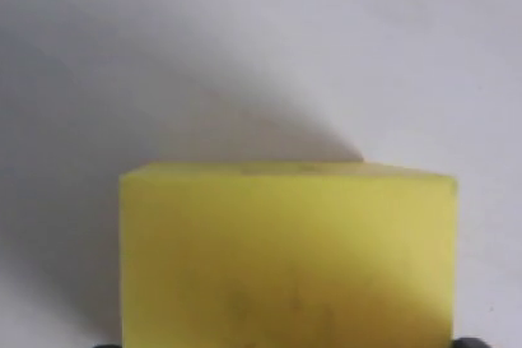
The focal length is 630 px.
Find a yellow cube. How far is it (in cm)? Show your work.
Location: (288, 287)
Edges: (124, 333), (451, 333)
Apparent size = 451 − 124 = 327 px
True size ≈ 5.6 cm
Distance from the camera = focal length × true size / apparent size = 630 × 5.6 / 327 = 10.8 cm
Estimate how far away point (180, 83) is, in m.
0.163
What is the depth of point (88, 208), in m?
0.164
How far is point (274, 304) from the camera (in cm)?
10.6
